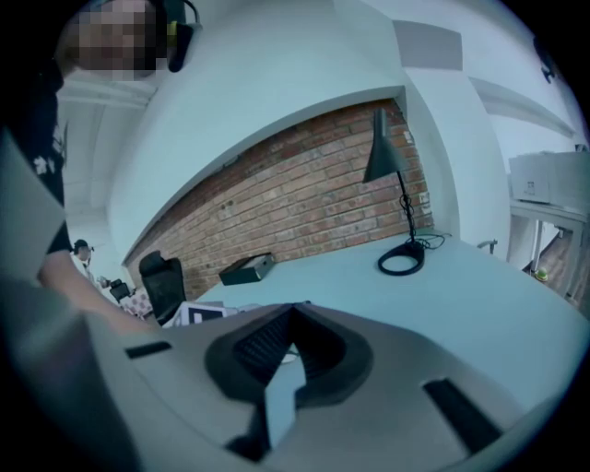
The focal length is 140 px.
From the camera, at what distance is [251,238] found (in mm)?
794

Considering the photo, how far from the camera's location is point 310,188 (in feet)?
2.116

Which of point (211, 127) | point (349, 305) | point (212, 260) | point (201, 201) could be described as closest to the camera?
point (349, 305)

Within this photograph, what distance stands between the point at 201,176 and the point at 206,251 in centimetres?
53.3

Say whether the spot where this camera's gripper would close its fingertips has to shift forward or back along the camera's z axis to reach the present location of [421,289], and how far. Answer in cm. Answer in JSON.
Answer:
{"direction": "forward", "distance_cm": 14.0}

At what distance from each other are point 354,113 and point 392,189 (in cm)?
40.1

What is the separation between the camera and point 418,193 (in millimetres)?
510

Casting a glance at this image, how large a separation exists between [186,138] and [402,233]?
1.312m

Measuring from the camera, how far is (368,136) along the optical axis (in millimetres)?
514

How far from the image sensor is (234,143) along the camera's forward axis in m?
0.543

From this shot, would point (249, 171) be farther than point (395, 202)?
Yes

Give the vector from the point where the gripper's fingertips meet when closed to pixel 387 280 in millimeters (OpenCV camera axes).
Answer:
(253, 67, 224)

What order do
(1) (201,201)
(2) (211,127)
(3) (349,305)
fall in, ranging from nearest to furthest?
(3) (349,305) < (2) (211,127) < (1) (201,201)

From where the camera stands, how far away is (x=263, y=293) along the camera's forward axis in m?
0.497

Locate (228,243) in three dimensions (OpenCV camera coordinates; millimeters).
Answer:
(-454, 47, 849)

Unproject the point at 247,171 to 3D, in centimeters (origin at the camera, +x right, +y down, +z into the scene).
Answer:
(-27.6, -35.7, 69.8)

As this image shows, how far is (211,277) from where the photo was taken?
0.981 metres

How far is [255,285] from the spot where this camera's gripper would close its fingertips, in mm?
533

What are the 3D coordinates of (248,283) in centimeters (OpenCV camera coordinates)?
(-23.5, 22.3, 62.2)

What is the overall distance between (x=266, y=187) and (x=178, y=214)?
2.810 feet

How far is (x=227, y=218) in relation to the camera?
80.4 centimetres

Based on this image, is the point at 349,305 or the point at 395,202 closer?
the point at 349,305

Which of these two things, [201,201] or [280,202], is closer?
[280,202]

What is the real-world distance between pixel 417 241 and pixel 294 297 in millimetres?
475

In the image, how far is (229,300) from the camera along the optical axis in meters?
0.519

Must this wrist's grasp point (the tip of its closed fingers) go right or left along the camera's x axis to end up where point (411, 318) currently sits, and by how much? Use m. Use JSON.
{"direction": "right", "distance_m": 0.224}

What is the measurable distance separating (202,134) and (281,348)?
3.140ft
